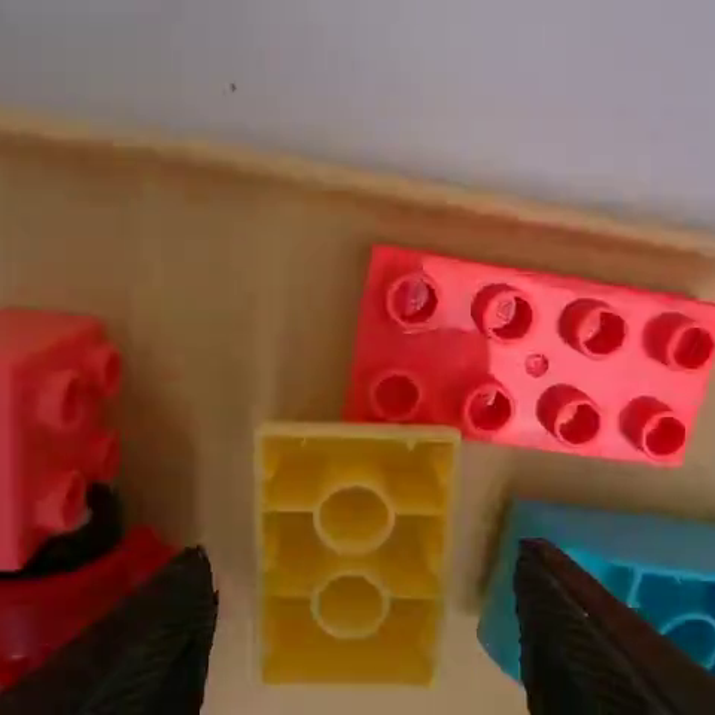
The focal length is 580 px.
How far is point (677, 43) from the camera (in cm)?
10.2
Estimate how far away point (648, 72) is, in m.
0.10
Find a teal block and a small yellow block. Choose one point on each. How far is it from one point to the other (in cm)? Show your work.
Teal block: at (665, 587), depth ≈ 10.3 cm
Small yellow block: at (353, 557), depth ≈ 9.8 cm
Gap across the image ≈ 5.6 cm
Depth gap = 10.3 - 9.8 = 0.5 cm
Total distance = √(gap across the image² + depth gap²) = √(5.6² + 0.5²) = 5.6 cm
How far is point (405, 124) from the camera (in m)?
0.10
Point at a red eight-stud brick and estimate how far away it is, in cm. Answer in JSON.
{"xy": [534, 352], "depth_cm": 10.3}
